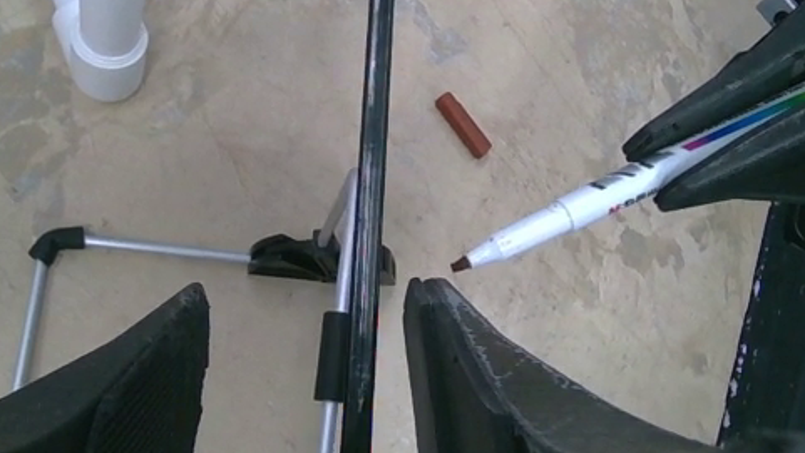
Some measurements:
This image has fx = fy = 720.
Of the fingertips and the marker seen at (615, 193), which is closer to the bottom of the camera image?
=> the fingertips
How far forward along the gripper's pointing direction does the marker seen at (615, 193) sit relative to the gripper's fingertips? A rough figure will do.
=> around 0.04 meters
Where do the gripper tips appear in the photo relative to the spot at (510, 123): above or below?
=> below
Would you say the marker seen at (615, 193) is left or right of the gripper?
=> right
